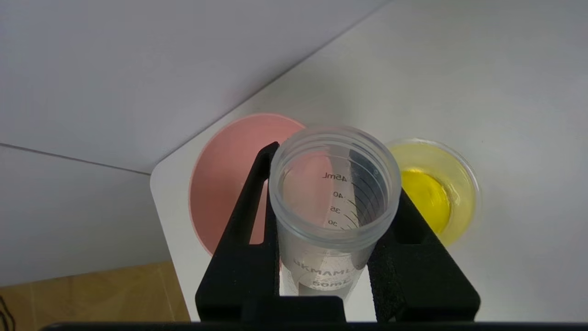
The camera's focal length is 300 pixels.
Query: What's the z-distance of the point at (93, 279) from the camera?
Result: ~1.456 m
Query: What's the z-distance of the point at (115, 200) from the camera?
Result: ~0.447 m
Query: What's the z-distance of the point at (438, 272) from the camera?
Result: ~0.070 m
Query: What's the z-distance of the point at (86, 71) from the camera?
Result: ~0.242 m
Query: What's the z-distance of the point at (220, 72) from the camera?
Result: ~0.317 m
Query: What's the z-distance of the point at (17, 299) from the camera?
Result: ~1.561 m
Query: Give the depth of the point at (265, 22) relative to the camera.
Result: ~0.285 m
Query: What's the length of the vector from the point at (115, 200) to the point at (438, 272)?
Result: ~0.484 m
